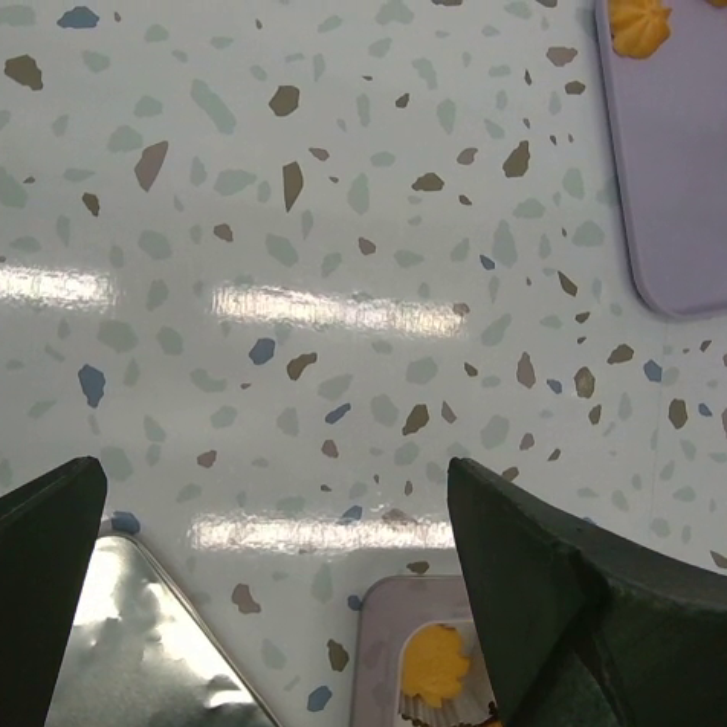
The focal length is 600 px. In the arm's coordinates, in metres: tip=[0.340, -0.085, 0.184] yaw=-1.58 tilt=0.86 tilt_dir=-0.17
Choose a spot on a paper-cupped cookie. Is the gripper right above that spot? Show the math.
Paper-cupped cookie: pixel (442, 672)
Going straight down, the gripper lands at: (226, 420)
Offset right in the image ≈ 0.113 m
Offset up in the image ≈ -0.135 m
Image right, in the arm's axes = (cos(yaw), sin(yaw)) = (cos(-1.58), sin(-1.58)) = (-0.009, -1.000)
Image up, in the arm's axes = (-sin(yaw), cos(yaw)) = (1.000, -0.009)
Move = offset right × image right + offset up × image up = 0.113 × (-0.009, -1.000) + (-0.135) × (1.000, -0.009) = (-0.136, -0.112) m
New position = tip + move = (0.340, -0.085) + (-0.136, -0.112) = (0.204, -0.197) m
Length of the move = √((-0.136)² + (-0.112)²) = 0.176 m
Lined up (within 0.02 m)? 0.176 ≥ 0.02, so no
